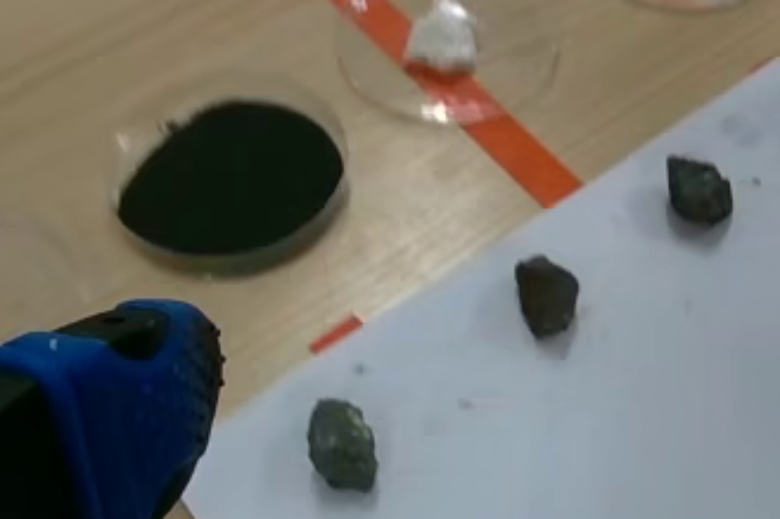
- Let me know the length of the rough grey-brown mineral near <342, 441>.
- close to 2.7 centimetres
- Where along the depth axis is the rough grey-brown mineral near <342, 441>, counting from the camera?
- Estimated at 27.8 centimetres.
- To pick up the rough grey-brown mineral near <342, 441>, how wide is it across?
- My estimate is 1.9 centimetres.
